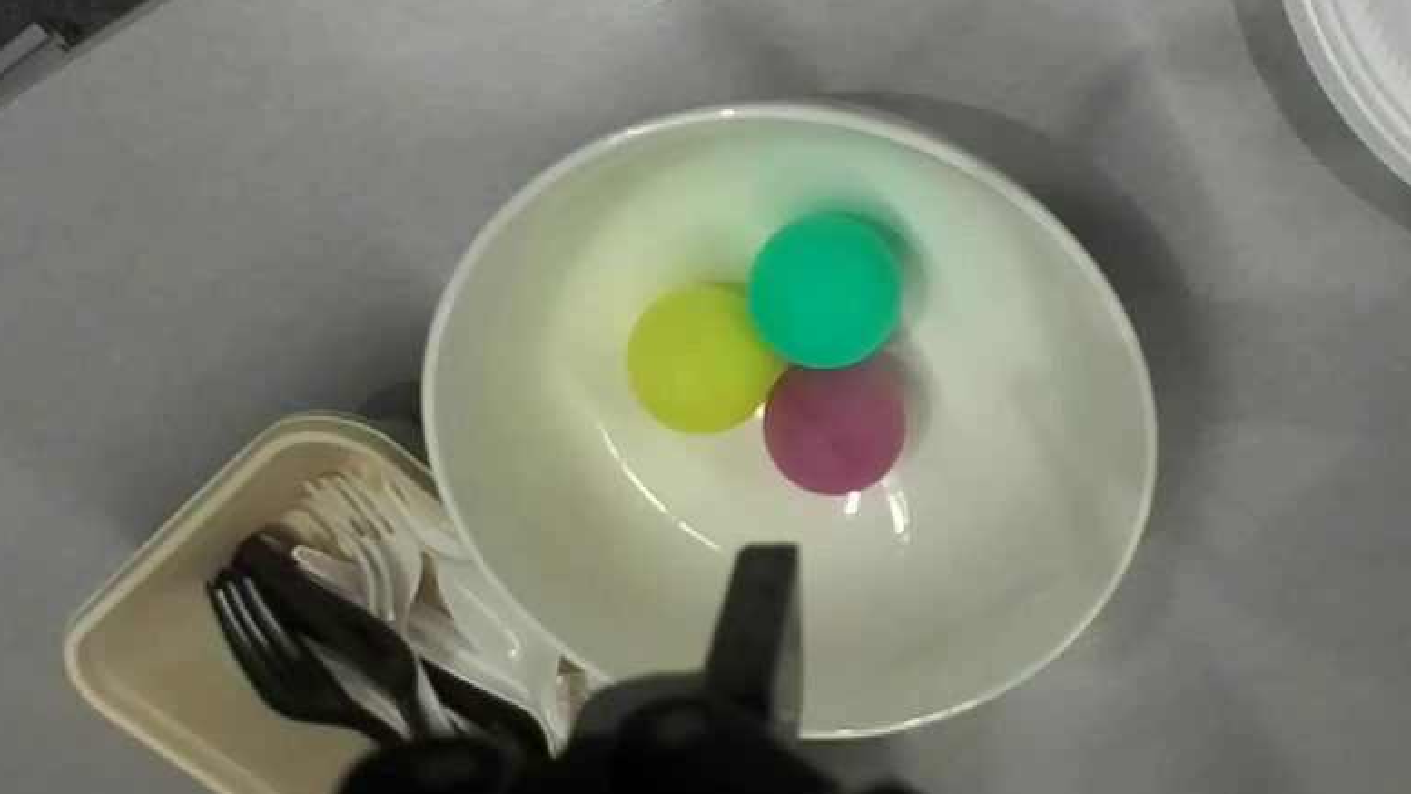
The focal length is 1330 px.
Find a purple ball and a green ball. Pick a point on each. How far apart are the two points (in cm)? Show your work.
Purple ball: pixel (838, 407), depth ≈ 35.8 cm
Green ball: pixel (821, 293), depth ≈ 33.9 cm
Offset in the image plane ≈ 2.9 cm
Depth offset = 35.8 - 33.9 = 1.9 cm
Total distance = √(offset in the image plane² + depth offset²) = √(2.9² + 1.9²) = 3.5 cm
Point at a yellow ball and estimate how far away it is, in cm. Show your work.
Location: (700, 357)
Edge pixels: (663, 299), (734, 425)
Apparent span = √((734 - 663)² + (425 - 299)²) = 145 px
True span ≈ 3.9 cm
Distance = focal length × true span / apparent span = 1330 × 3.9 / 145 = 35.8 cm
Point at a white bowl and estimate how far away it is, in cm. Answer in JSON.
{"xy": [966, 556], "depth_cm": 37.7}
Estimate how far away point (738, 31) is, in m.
0.342
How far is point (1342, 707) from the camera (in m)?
0.442
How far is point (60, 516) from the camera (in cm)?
42.9
